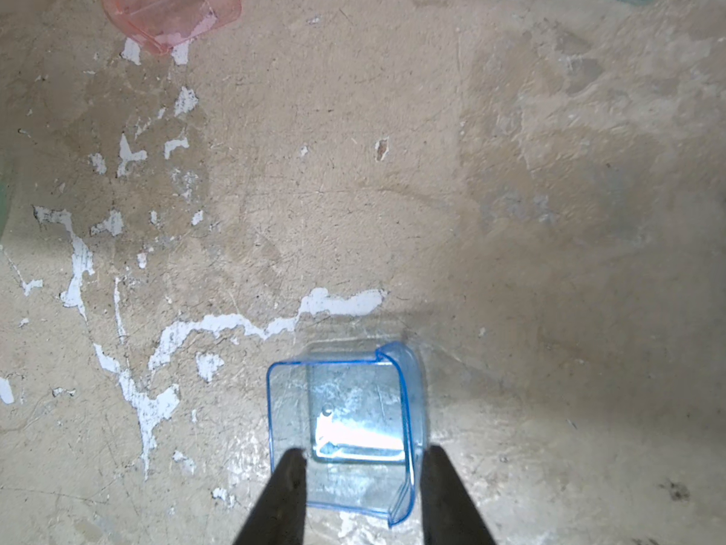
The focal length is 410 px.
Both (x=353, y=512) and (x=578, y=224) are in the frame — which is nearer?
(x=578, y=224)

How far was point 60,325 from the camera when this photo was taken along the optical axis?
0.760ft

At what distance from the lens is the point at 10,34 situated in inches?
9.71

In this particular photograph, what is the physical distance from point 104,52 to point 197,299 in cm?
14.8

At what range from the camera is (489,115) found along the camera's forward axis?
0.167 metres

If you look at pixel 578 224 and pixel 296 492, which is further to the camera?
pixel 578 224

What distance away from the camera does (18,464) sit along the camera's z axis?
0.239 meters

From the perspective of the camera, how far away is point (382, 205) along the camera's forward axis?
18.0cm

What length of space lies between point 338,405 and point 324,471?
1.10 inches

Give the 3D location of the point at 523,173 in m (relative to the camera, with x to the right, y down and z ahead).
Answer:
(0.065, -0.038, 0.164)

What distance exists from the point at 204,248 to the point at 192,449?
0.092 meters

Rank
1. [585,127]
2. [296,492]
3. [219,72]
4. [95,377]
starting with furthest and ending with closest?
[95,377] > [219,72] > [585,127] > [296,492]

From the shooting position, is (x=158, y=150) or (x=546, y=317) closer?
(x=546, y=317)

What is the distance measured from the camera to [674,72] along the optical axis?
14.8 cm

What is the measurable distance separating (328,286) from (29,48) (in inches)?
9.53

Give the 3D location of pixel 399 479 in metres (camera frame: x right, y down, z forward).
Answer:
(0.015, 0.080, 0.178)

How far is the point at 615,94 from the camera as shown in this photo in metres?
0.154

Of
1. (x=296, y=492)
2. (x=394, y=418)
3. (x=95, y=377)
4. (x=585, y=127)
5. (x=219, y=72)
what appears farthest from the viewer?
(x=95, y=377)

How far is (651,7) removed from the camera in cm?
15.0

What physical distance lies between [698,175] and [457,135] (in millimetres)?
88

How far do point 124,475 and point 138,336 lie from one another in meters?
0.067

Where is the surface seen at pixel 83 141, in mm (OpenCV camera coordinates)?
(-161, -71, 229)

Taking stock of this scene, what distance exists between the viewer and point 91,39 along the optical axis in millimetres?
228
